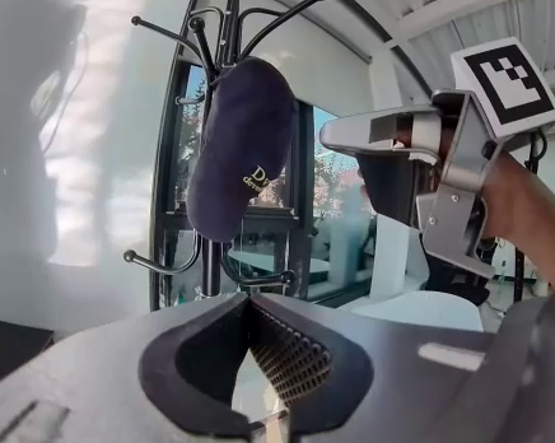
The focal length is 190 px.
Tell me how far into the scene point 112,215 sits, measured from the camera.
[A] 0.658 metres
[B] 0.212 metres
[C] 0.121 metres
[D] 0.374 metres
D
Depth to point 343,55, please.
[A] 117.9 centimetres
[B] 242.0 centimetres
A
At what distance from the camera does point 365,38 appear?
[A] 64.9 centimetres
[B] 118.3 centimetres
B
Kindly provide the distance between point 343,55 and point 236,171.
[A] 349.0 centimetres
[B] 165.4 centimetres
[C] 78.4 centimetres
B
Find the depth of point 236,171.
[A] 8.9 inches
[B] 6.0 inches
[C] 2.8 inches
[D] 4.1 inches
A
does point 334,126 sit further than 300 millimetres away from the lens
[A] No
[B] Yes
A
